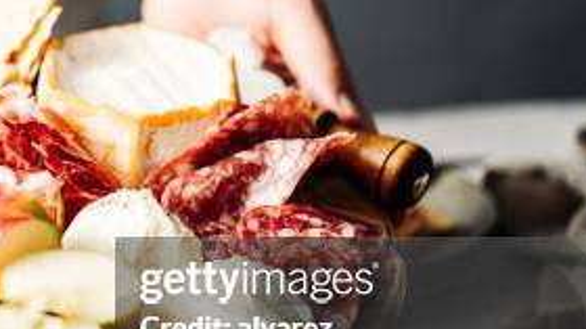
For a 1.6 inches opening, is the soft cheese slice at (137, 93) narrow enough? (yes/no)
no
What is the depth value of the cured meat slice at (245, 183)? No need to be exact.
about 42 inches
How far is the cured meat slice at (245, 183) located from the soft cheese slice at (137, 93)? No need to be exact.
about 3 inches
